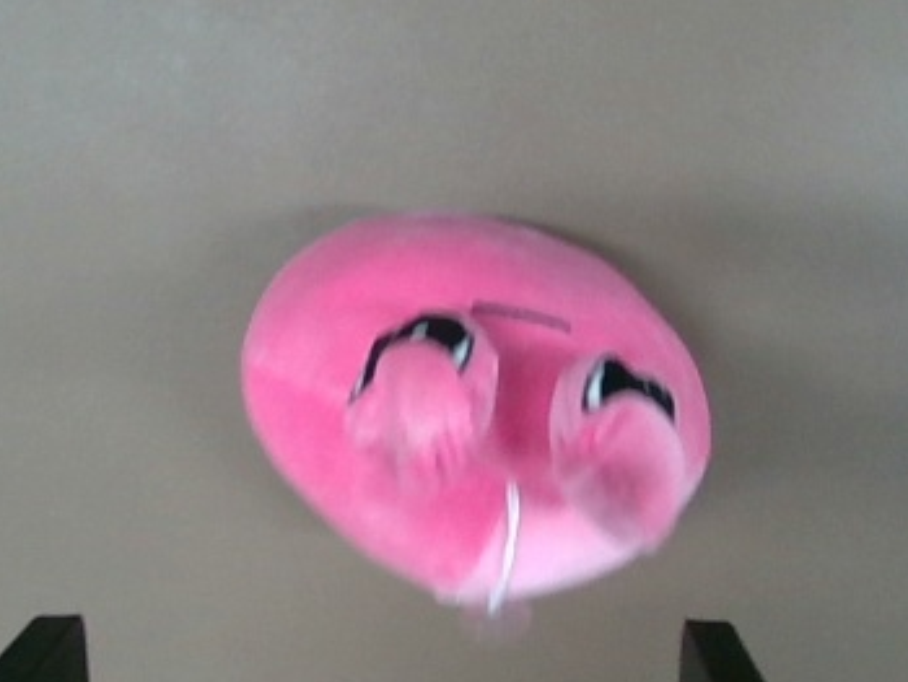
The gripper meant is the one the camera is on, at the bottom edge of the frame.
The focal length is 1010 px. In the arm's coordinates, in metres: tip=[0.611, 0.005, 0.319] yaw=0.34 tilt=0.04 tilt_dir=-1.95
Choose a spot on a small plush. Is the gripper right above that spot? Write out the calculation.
Small plush: at (465, 390)
Where the gripper would land: (424, 456)
Gap right in the image ~ 0.013 m
Gap up in the image ~ 0.019 m
Image right, in the arm's axes = (cos(yaw), sin(yaw)) = (cos(0.34), sin(0.34)) = (0.943, 0.333)
Image up, in the arm's axes = (-sin(yaw), cos(yaw)) = (-0.333, 0.943)
Move = gap right * image right + gap up * image up = 0.013 * (0.943, 0.333) + 0.019 * (-0.333, 0.943) = (0.006, 0.022) m
New position = tip + move = (0.611, 0.005) + (0.006, 0.022) = (0.617, 0.027) m
Length of the move = sqrt(0.006**2 + 0.022**2) = 0.023 m
Lined up (within 0.02 m)? 0.023 >= 0.02, so no
